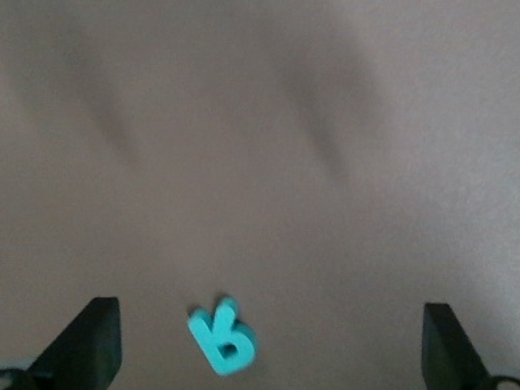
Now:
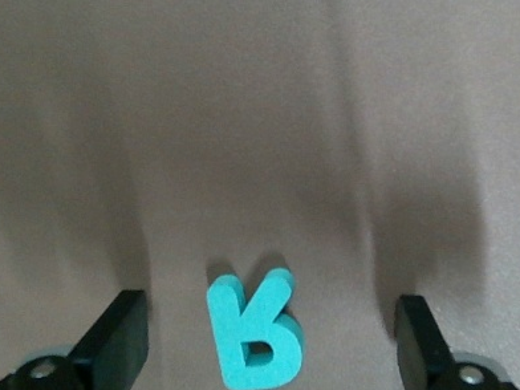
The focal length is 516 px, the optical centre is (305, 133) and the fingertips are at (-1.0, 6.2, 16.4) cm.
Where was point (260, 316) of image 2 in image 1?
[223, 330]
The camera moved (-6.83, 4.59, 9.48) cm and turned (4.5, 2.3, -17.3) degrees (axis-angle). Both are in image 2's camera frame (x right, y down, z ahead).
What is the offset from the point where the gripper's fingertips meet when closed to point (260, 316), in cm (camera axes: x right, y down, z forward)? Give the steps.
Same point in image 1: (223, 330)
Lens distortion: small
Without the rotation = (223, 330) rotated by (-4.5, -2.3, 17.3) degrees = (135, 341)
Shift in x = 135 - 260 = -125 px
Pixels from centre = 135 - 305 = -170 px
Depth = (focal length * move right - pixels from centre * move ahead) / shift = (516 * (-6.83) - (-170) * 9.48) / (-125) = (-3524.28 - (-1611.6)) / (-125) = -1912.68 / (-125) = 15.3 cm
Right of the camera = (x - centre x) * depth / focal length = (260 - 305) * 15.3 / 516 = -1.3 cm
Down from the camera = (y - centre y) * depth / focal length = (316 - 133) * 15.3 / 516 = 5.4 cm
From the fingertips = (right, down, depth) - fingertips = (-1.3, 5.4, 15.3) - (-1.0, 6.2, 16.4) = (-0.3, -0.8, -1.1) cm
Would closing now pinch that exact spot? yes
